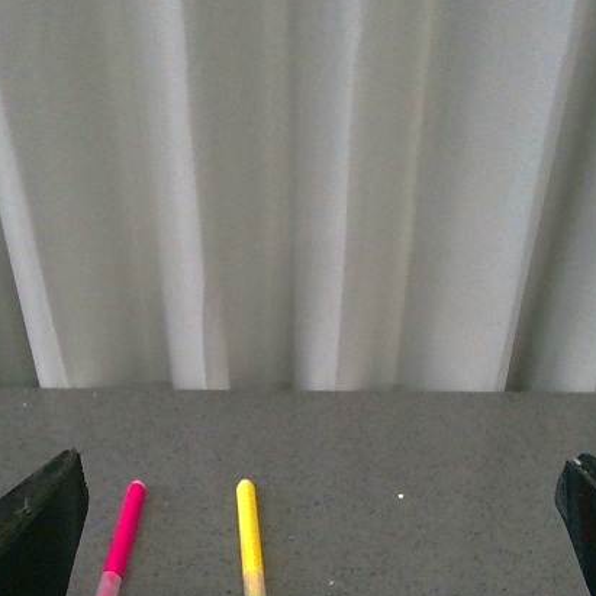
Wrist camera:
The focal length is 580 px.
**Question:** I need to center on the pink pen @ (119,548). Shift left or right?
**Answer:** left

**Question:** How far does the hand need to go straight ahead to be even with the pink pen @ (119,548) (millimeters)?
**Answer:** 228 millimetres

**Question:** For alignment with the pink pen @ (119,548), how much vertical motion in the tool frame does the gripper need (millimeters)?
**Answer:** down: 292 millimetres

